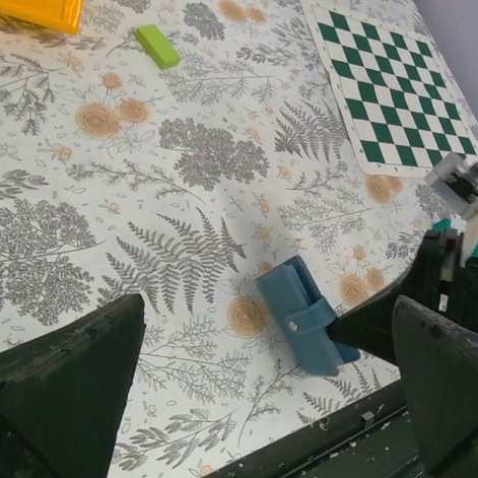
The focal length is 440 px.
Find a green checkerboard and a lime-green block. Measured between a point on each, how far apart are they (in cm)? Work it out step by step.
Green checkerboard: pixel (392, 96), depth: about 71.7 cm
Lime-green block: pixel (155, 46), depth: about 48.1 cm
Offset in the image plane: about 32.8 cm
Depth offset = 71.7 - 48.1 = 23.6 cm
Straight-line distance = sqrt(offset in the image plane^2 + depth offset^2) = sqrt(32.8^2 + 23.6^2) = 40.4 cm
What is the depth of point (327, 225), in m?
0.525
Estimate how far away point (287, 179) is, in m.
0.521
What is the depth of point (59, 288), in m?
0.344
